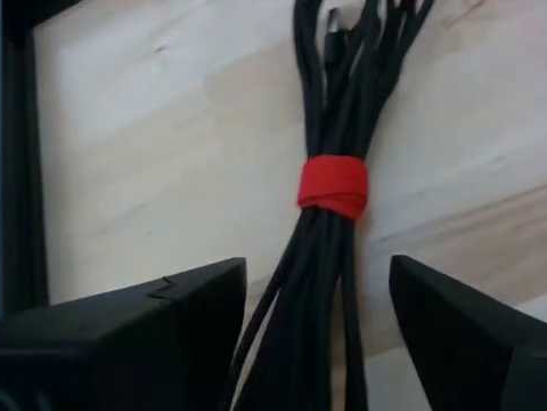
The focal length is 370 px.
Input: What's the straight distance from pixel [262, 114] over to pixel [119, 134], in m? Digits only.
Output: 0.071
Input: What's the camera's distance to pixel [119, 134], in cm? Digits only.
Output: 17.6
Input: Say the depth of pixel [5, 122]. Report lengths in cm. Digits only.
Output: 17.4
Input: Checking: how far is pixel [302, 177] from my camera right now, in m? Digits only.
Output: 0.132
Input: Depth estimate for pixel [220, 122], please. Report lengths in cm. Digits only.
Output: 16.1
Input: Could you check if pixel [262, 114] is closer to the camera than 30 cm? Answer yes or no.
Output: yes
